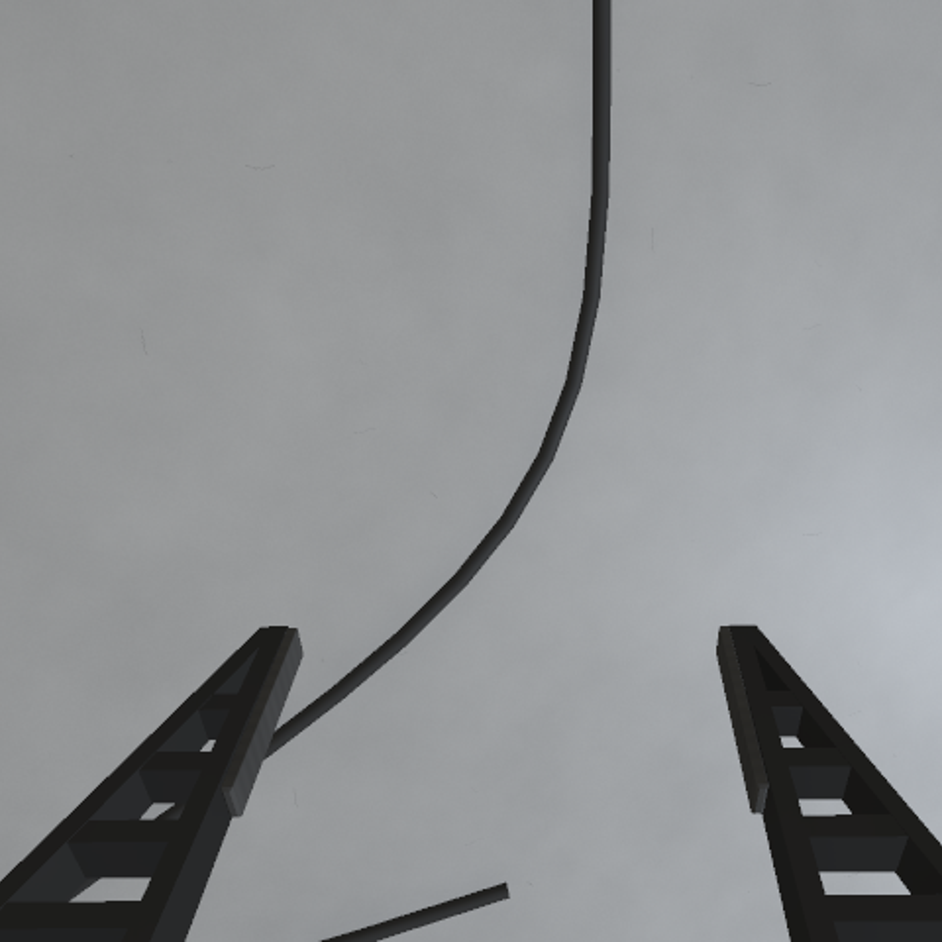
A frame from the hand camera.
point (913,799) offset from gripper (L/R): Right 0.153 m.
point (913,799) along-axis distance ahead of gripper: 0.108 m.
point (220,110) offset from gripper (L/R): Left 0.083 m.
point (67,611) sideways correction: Left 0.137 m.
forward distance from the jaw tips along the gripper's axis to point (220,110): 0.134 m.
